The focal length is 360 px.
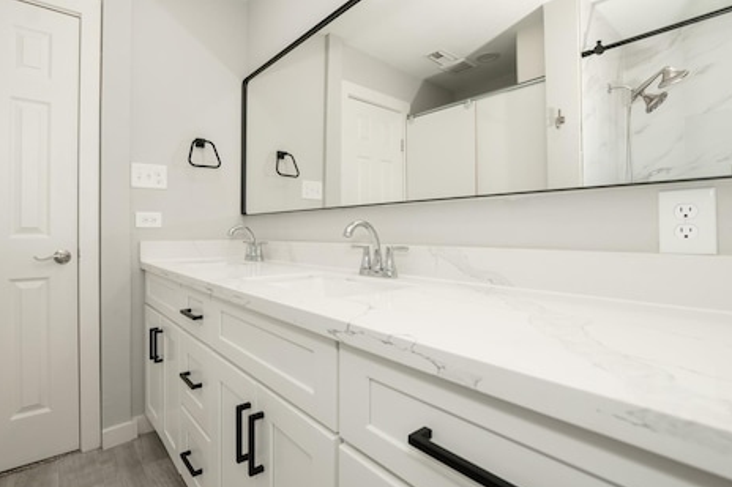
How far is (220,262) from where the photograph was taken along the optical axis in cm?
173

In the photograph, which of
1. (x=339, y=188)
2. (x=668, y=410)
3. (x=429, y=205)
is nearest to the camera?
(x=668, y=410)

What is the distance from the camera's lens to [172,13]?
1.77 meters

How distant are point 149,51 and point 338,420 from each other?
6.41ft

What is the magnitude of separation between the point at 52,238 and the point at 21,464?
0.95 meters

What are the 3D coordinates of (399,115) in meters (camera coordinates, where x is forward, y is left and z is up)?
(1.27, -0.10, 0.43)

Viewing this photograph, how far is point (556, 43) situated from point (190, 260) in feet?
5.41

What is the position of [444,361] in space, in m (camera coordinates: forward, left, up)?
(0.45, -0.09, -0.14)

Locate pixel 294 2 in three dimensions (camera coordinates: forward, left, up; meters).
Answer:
(1.75, 0.37, 1.17)

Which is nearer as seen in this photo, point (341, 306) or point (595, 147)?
point (341, 306)

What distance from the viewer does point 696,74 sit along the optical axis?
794mm

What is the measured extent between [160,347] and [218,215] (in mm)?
785

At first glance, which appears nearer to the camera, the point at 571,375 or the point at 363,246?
the point at 571,375

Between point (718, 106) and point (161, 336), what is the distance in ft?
5.70

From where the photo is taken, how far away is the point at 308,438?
2.17 ft

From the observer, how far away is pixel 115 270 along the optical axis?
61.3 inches

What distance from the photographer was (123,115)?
1567 mm

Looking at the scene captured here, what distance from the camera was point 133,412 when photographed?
161 centimetres

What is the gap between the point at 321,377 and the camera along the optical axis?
2.11 feet

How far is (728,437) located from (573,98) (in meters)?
0.81

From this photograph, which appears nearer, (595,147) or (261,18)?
(595,147)

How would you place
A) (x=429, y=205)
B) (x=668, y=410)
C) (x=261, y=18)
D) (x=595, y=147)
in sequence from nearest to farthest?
1. (x=668, y=410)
2. (x=595, y=147)
3. (x=429, y=205)
4. (x=261, y=18)

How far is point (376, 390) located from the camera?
0.56m
